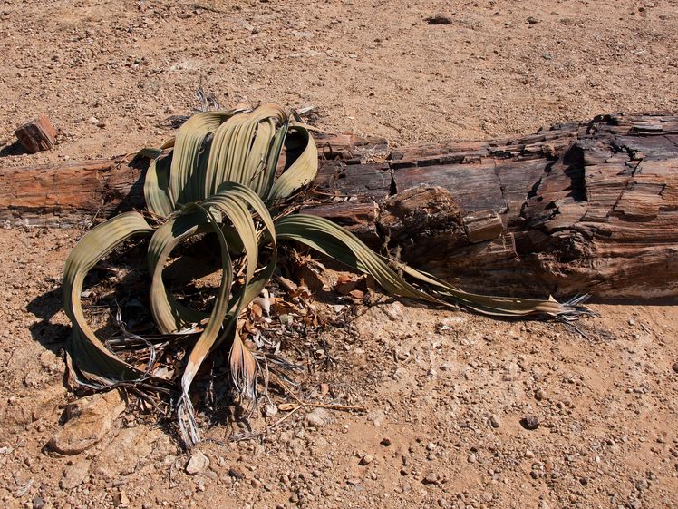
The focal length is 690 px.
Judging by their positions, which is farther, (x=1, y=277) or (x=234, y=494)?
(x=1, y=277)

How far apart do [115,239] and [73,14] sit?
4.36 metres

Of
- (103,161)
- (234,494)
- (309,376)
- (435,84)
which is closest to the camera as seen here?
(234,494)

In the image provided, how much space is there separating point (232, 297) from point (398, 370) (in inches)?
29.7

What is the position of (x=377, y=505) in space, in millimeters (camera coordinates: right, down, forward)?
(128, 832, 2283)

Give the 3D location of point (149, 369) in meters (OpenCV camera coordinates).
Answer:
(-0.72, 0.43, 2.58)

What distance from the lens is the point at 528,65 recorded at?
554 cm

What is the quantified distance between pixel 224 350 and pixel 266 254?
52 centimetres

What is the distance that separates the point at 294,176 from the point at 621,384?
161 centimetres

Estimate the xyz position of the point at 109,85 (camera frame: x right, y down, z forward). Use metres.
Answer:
(-1.78, -1.31, 5.32)

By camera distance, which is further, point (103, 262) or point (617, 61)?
point (617, 61)

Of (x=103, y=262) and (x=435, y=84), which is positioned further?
(x=435, y=84)

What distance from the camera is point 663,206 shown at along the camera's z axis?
2960 millimetres

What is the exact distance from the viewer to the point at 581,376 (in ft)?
9.04

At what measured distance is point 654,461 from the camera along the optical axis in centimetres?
242

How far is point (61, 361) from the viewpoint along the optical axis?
2.76 metres

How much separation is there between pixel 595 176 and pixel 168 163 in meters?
1.97

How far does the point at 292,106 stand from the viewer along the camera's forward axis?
497 cm

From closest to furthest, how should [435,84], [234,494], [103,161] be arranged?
1. [234,494]
2. [103,161]
3. [435,84]

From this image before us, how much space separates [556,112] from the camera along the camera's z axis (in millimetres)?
4898

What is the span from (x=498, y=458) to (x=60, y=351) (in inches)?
70.1

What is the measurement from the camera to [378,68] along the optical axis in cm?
556

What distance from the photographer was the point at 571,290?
3058 millimetres
